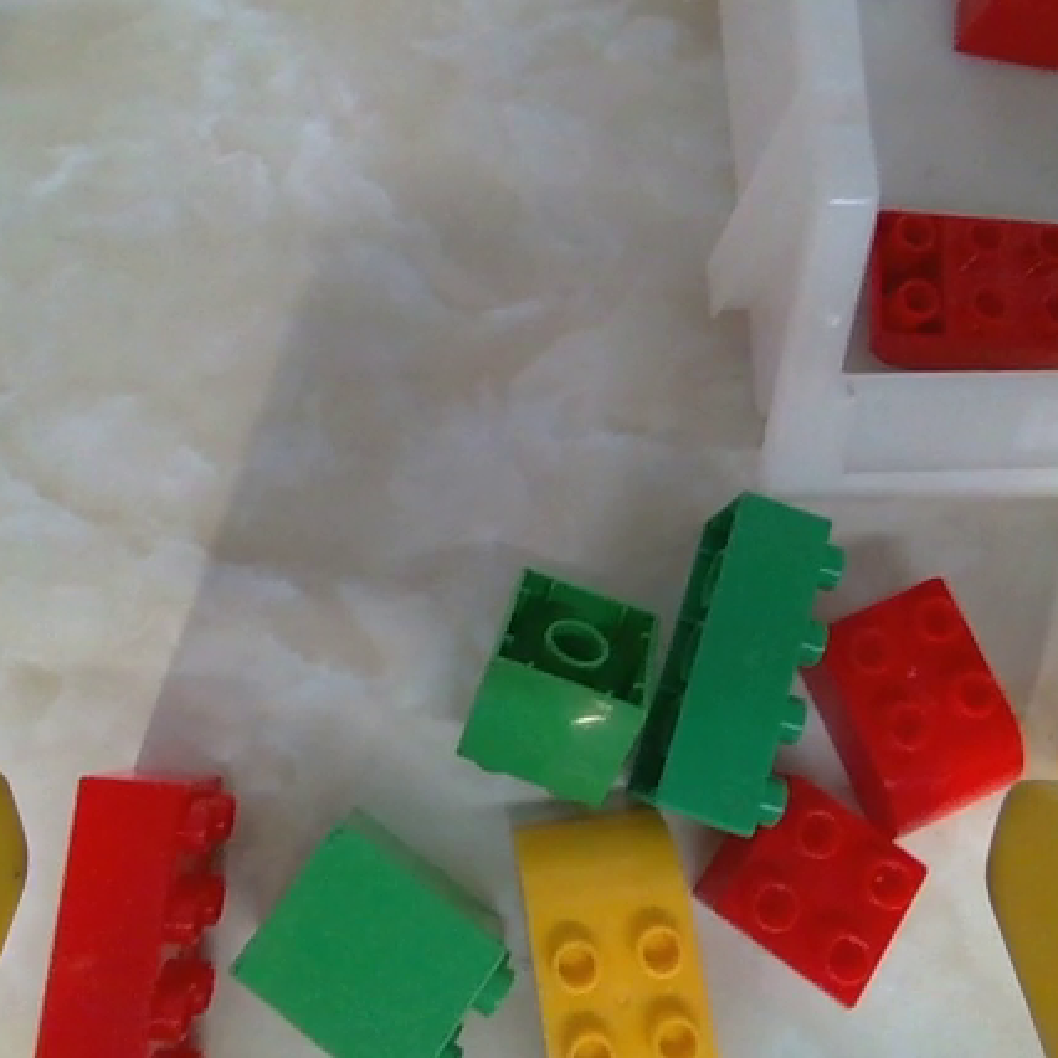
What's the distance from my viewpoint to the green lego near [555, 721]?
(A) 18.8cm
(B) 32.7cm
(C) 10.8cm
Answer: A
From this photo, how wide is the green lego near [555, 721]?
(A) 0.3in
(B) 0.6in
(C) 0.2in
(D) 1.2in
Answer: D
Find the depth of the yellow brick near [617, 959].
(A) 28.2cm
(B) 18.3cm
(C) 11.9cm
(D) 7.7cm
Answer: B
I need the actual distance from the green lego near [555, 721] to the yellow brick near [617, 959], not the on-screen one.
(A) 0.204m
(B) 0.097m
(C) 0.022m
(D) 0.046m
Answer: D
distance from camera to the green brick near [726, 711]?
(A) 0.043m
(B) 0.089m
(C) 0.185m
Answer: C
